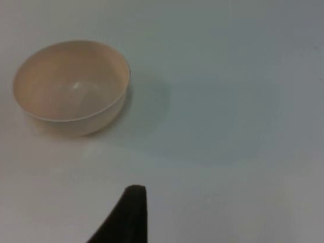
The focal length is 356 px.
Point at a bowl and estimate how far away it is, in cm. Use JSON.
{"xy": [71, 86], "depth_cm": 52.7}
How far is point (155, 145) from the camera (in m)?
0.47
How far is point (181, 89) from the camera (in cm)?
53.0
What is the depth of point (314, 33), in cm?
61.1
